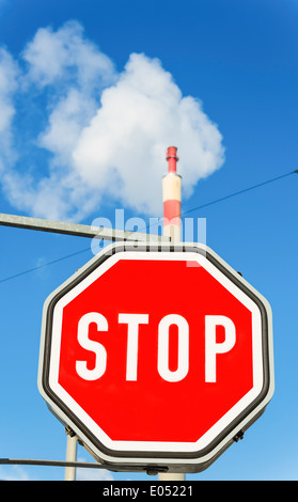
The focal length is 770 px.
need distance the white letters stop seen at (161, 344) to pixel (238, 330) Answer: Approx. 0.30 meters
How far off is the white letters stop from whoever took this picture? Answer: Approx. 2.96 meters
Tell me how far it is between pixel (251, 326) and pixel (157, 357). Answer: Approx. 0.38 meters
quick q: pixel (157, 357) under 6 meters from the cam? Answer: Yes
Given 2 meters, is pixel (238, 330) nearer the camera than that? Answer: No
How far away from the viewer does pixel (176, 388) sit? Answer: Approx. 2.92 meters
